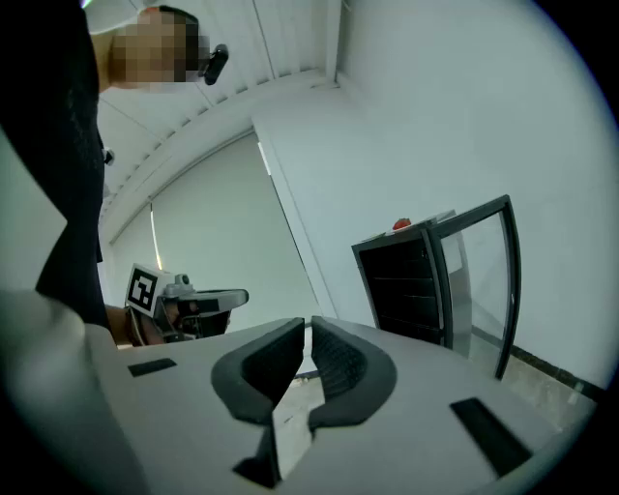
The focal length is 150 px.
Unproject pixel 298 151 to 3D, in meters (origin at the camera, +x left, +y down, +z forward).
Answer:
(0.088, -0.828, 1.155)

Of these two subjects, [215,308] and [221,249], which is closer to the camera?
[215,308]

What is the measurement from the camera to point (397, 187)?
3.485 ft

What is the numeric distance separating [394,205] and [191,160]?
2.30 metres

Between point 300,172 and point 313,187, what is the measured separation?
178 millimetres

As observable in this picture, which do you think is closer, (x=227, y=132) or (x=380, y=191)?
(x=380, y=191)

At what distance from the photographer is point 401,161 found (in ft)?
3.35

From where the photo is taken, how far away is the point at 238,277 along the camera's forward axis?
1292 mm

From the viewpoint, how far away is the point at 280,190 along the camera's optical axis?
3.763 ft

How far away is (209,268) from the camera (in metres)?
1.32

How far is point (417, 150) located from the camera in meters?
0.85

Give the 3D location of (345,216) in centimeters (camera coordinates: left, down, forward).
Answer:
(-28.9, -22.7, 110.0)

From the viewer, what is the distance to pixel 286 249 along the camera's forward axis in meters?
1.26

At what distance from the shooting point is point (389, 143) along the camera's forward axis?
40.80 inches

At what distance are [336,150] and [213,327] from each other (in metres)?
1.39

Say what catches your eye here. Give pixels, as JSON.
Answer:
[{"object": "fridge", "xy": [400, 285]}]

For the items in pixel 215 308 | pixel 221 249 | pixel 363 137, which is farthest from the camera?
pixel 221 249

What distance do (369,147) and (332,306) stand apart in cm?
139.7
